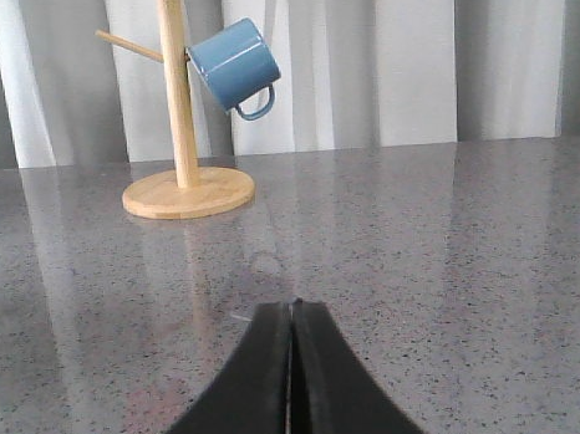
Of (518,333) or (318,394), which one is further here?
(518,333)

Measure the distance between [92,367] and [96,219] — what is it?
242 millimetres

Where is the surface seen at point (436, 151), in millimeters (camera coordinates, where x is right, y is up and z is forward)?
(174, 78, 727)

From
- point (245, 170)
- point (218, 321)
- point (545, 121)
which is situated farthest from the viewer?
point (545, 121)

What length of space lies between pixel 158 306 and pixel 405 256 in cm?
18.5

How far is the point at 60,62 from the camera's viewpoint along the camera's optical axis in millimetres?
738

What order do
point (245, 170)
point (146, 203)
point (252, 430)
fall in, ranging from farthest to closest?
point (245, 170) > point (146, 203) > point (252, 430)

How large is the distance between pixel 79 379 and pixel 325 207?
29.2 centimetres

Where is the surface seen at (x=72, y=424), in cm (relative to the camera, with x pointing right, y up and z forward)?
(-10.5, -10.0, 30.0)

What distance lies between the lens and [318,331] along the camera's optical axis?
0.330ft

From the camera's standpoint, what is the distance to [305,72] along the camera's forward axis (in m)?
0.721

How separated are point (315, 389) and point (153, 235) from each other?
1.494 ft

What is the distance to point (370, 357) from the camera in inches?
13.40

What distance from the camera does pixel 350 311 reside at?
39.1 cm

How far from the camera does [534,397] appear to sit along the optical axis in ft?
0.997

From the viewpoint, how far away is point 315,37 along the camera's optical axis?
710 mm

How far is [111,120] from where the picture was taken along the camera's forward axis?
2.531ft

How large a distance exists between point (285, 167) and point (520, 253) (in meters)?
0.302

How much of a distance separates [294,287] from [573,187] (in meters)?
0.325

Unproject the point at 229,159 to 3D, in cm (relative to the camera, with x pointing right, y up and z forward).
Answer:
(-7.3, 6.9, 73.4)

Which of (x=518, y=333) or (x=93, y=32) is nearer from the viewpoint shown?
(x=518, y=333)

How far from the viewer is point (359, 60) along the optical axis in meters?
0.728

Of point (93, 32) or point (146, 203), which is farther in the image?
point (93, 32)
